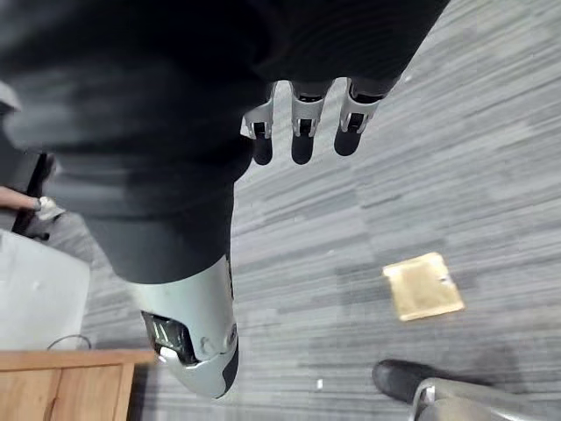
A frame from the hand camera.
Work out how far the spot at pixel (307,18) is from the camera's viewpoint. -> roughly 5.1 centimeters
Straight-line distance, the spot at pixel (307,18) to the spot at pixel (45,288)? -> roughly 148.3 centimeters
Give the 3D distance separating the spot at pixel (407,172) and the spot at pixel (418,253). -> roughly 19.7 centimeters
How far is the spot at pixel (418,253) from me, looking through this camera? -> roughly 55.9 centimeters
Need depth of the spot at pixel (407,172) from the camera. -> roughly 63.0 centimeters
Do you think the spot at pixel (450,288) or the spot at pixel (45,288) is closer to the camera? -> the spot at pixel (450,288)
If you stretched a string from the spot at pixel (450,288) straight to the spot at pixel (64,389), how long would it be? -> roughly 88.6 centimeters
